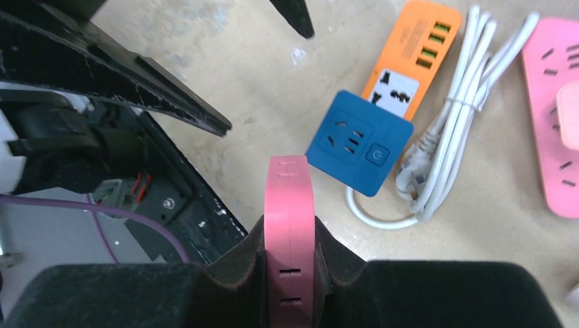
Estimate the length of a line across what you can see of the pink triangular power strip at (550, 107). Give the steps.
Physical size ≈ 14.2 cm
Edges: (550, 18), (550, 208)
Apparent size = 208 - 18 = 190 px
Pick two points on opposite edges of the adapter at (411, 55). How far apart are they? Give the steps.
Physical size ≈ 4.9 cm
Edges: (385, 43), (438, 68)
Apparent size = √((438 - 385)² + (68 - 43)²) = 59 px
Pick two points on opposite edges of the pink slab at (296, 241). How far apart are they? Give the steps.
Physical size ≈ 1.6 cm
Edges: (265, 241), (314, 241)
Apparent size = 314 - 265 = 49 px
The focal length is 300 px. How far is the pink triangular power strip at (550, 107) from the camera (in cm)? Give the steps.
Depth = focal length × physical size / apparent size = 300 × 14.2 / 190 = 22.4 cm
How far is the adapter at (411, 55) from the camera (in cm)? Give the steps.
Depth = focal length × physical size / apparent size = 300 × 4.9 / 59 = 24.9 cm
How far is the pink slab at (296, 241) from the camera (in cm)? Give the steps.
Depth = focal length × physical size / apparent size = 300 × 1.6 / 49 = 9.8 cm
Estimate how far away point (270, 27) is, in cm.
32.0
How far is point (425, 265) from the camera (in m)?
0.03
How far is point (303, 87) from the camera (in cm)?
31.2
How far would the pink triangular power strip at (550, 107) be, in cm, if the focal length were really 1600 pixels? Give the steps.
Depth = focal length × physical size / apparent size = 1600 × 14.2 / 190 = 119.6 cm
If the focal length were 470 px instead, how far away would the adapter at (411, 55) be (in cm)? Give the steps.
Depth = focal length × physical size / apparent size = 470 × 4.9 / 59 = 39.0 cm
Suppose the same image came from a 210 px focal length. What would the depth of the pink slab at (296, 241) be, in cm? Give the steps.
Depth = focal length × physical size / apparent size = 210 × 1.6 / 49 = 6.9 cm
